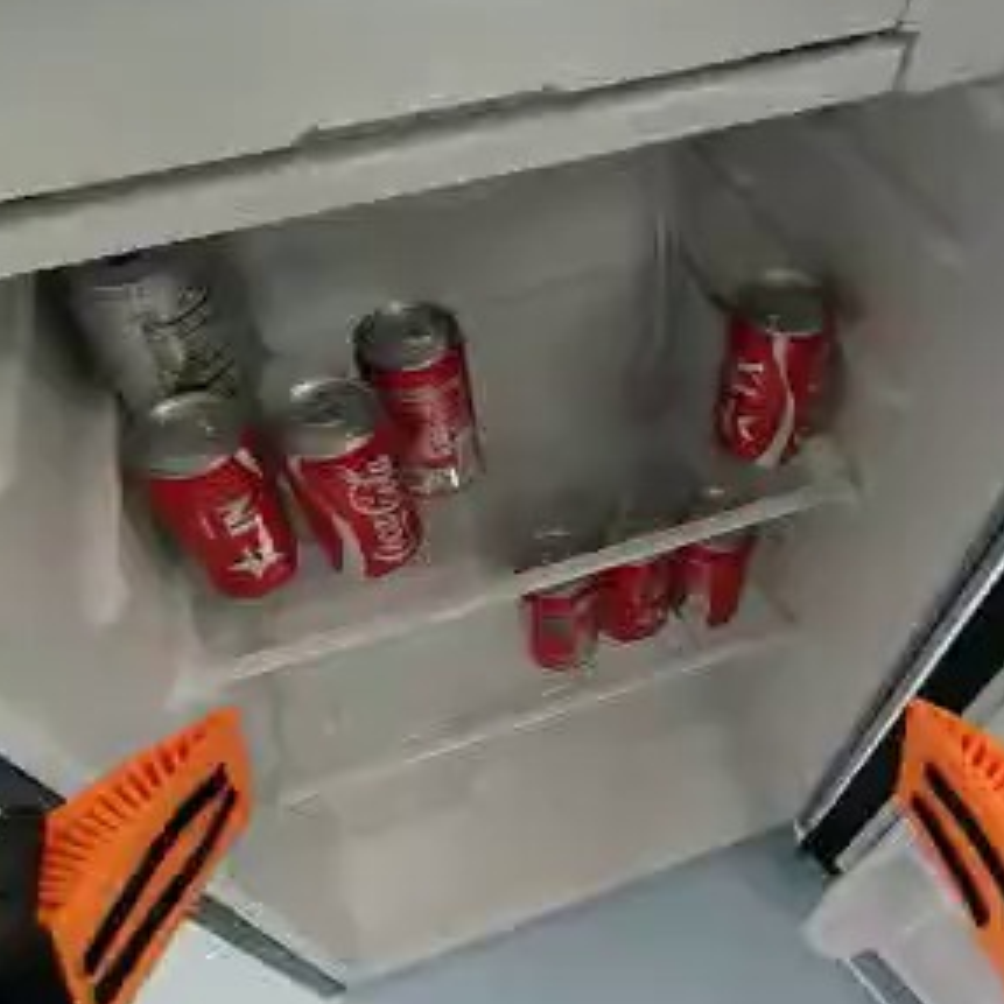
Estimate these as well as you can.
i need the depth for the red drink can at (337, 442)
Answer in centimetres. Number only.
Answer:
38.8
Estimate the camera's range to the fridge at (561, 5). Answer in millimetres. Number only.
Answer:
241
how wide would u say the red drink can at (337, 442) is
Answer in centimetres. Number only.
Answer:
5.1
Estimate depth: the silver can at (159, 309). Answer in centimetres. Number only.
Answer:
38.4
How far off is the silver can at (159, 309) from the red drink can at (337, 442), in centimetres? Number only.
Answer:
10.2
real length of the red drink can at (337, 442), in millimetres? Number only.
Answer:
105
